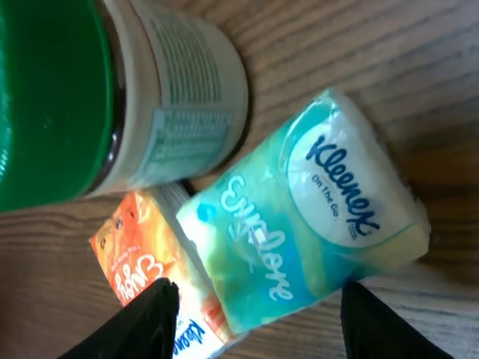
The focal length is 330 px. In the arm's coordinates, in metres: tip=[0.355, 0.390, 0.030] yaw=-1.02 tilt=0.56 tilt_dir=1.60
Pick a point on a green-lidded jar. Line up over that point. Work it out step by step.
Green-lidded jar: at (41, 100)
Going straight down, the gripper lands at: (276, 286)
Gap right in the picture: about -0.028 m
Gap up in the picture: about 0.054 m
Picture right, in the arm's axes = (cos(yaw), sin(yaw)) = (cos(-1.02), sin(-1.02)) = (0.523, -0.852)
Picture up, in the arm's axes = (-sin(yaw), cos(yaw)) = (0.852, 0.523)
Move = gap right * picture right + gap up * picture up = -0.028 * (0.523, -0.852) + 0.054 * (0.852, 0.523) = (0.031, 0.052) m
Goal = tip + move = (0.355, 0.390) + (0.031, 0.052) = (0.386, 0.442) m
Distance to move = sqrt(0.031^2 + 0.052^2) = 0.061 m
Lined up to begin with (within 0.02 m)? 0.061 >= 0.02, so no
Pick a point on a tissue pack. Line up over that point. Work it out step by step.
Tissue pack: at (299, 213)
Going straight down, the gripper lands at: (276, 286)
Gap right in the picture: about 0.007 m
Gap up in the picture: about 0.024 m
Picture right, in the arm's axes = (cos(yaw), sin(yaw)) = (cos(-1.02), sin(-1.02)) = (0.523, -0.852)
Picture up, in the arm's axes = (-sin(yaw), cos(yaw)) = (0.852, 0.523)
Move = gap right * picture right + gap up * picture up = 0.007 * (0.523, -0.852) + 0.024 * (0.852, 0.523) = (0.024, 0.007) m
Goal = tip + move = (0.355, 0.390) + (0.024, 0.007) = (0.379, 0.397) m
Distance to move = sqrt(0.024^2 + 0.007^2) = 0.025 m
Lined up to begin with (within 0.02 m)? 0.025 >= 0.02, so no
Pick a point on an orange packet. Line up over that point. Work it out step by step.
Orange packet: at (135, 263)
Going straight down, the gripper lands at: (276, 286)
Gap right in the picture: about -0.064 m
Gap up in the picture: about -0.007 m, ignoring height (the point only appears above the landing spot because of the viewpoint)
Picture right, in the arm's axes = (cos(yaw), sin(yaw)) = (cos(-1.02), sin(-1.02)) = (0.523, -0.852)
Picture up, in the arm's axes = (-sin(yaw), cos(yaw)) = (0.852, 0.523)
Move = gap right * picture right + gap up * picture up = -0.064 * (0.523, -0.852) + (-0.007) * (0.852, 0.523) = (-0.039, 0.051) m
Goal = tip + move = (0.355, 0.390) + (-0.039, 0.051) = (0.316, 0.441) m
Distance to move = sqrt((-0.039)^2 + 0.051^2) = 0.064 m
Lined up to begin with (within 0.02 m)? 0.064 >= 0.02, so no
